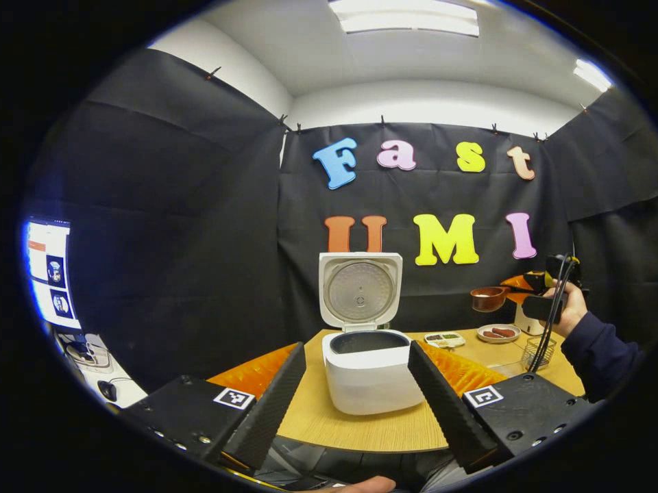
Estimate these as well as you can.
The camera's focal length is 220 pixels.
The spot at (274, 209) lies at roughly 112.2 centimeters from the camera.
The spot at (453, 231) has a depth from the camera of 98.2 centimeters.
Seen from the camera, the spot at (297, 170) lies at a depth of 119.0 centimeters.
